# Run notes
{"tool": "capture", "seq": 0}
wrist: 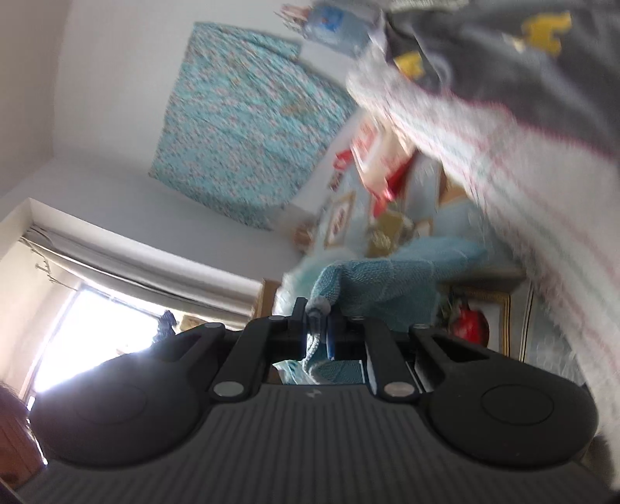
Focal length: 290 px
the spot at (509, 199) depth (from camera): 15.1 centimetres
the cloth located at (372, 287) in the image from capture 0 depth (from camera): 12.5 centimetres
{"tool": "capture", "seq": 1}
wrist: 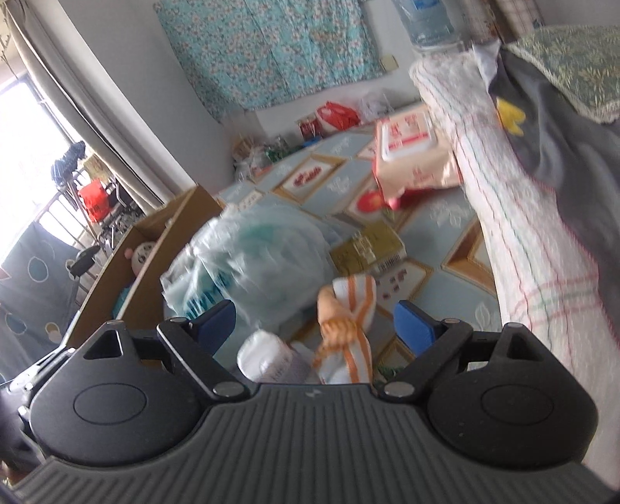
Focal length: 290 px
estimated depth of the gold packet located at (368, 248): 31.7 centimetres
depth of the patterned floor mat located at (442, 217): 32.2 centimetres
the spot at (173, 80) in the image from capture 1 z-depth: 160.6 centimetres
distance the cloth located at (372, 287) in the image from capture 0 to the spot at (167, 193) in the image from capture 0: 235.4 centimetres
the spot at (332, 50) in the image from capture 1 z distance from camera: 147.1 centimetres
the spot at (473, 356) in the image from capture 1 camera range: 7.9 centimetres
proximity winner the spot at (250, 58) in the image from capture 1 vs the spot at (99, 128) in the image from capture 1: The spot at (99, 128) in the image from capture 1
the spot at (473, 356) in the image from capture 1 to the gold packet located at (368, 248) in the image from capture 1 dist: 24.0 centimetres
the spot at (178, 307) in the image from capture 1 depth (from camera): 31.2 centimetres
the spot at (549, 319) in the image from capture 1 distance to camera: 13.9 centimetres
